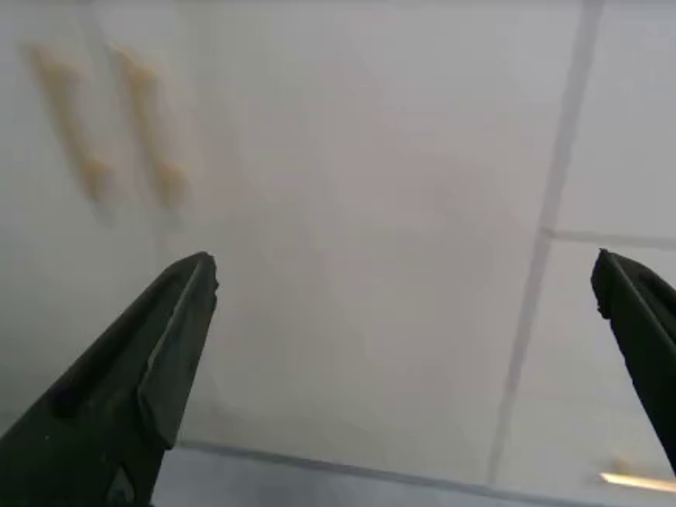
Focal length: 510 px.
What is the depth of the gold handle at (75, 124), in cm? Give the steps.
Actual size ≈ 16.1 cm
Endpoints: (46, 48), (102, 194)
Apparent size = √((102 − 46)² + (194 − 48)²) = 156 px
Depth = focal length × actual size / apparent size = 510 × 16.1 / 156 = 52.6 cm
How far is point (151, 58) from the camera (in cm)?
47.6
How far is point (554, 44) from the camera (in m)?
0.415
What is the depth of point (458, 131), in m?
0.477
